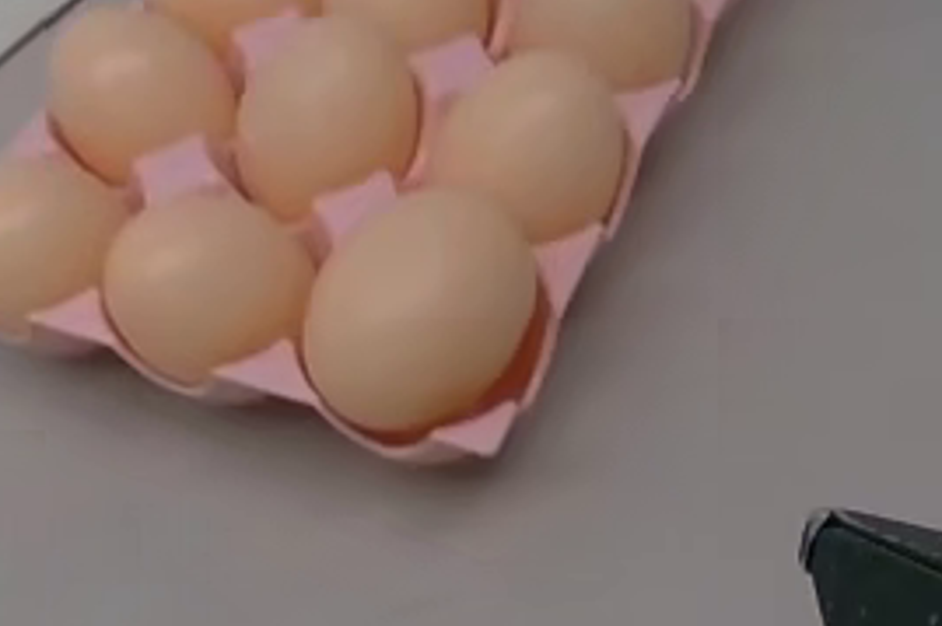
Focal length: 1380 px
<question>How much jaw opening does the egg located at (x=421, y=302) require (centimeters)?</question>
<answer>4.8</answer>
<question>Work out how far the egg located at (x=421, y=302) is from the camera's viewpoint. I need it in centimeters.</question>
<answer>25.0</answer>
